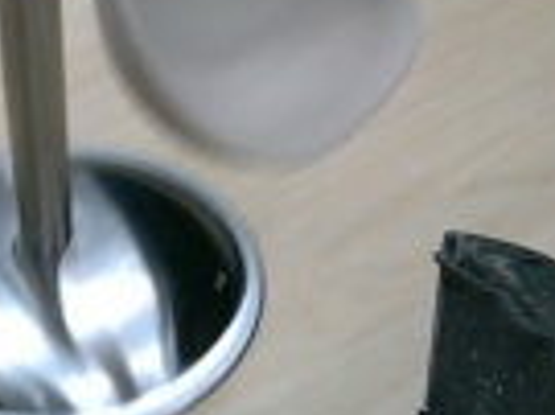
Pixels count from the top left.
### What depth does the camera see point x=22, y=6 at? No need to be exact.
Approximately 9 in.

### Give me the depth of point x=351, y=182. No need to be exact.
Approximately 14 in.

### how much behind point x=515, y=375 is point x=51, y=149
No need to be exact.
Approximately 7 in.

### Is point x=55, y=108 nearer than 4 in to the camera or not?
No.

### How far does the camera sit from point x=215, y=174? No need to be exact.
Approximately 14 in.

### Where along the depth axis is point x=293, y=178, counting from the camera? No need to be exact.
Approximately 14 in.

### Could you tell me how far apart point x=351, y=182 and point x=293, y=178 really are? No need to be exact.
Approximately 1 in.

